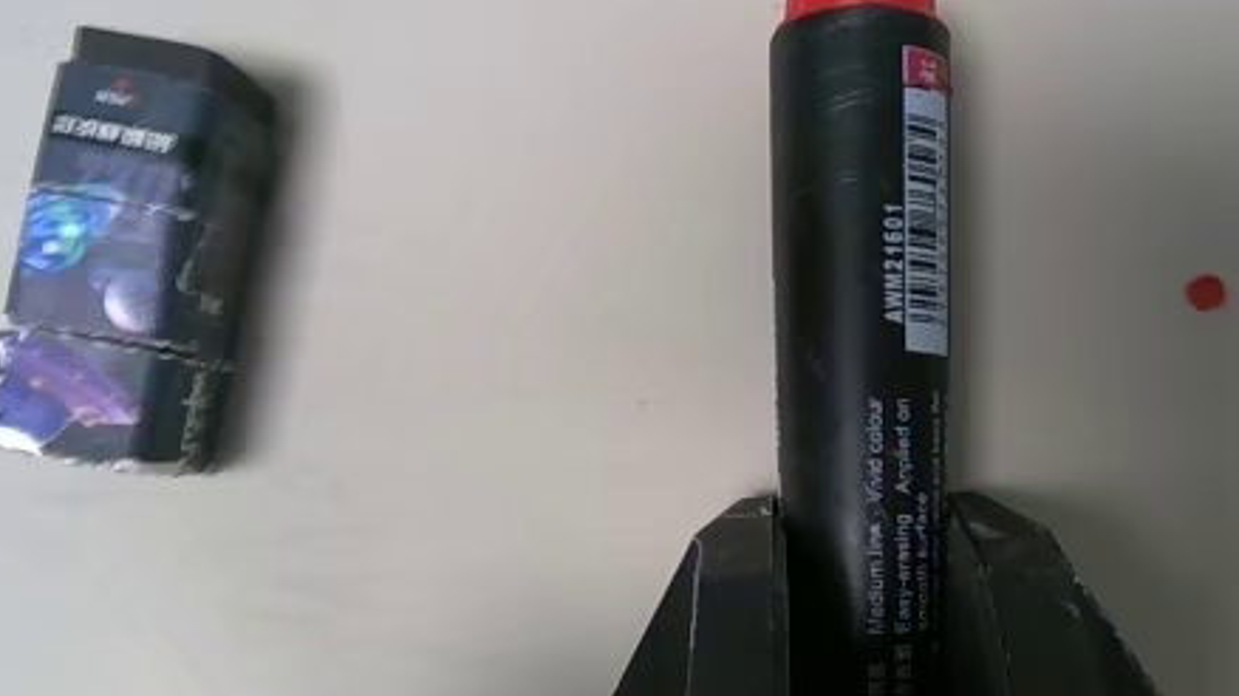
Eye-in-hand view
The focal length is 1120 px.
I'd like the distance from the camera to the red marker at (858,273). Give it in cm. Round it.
11 centimetres

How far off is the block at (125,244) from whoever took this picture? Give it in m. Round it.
0.11 metres

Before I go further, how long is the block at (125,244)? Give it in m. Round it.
0.04 metres

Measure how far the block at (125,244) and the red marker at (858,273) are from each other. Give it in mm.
71 millimetres

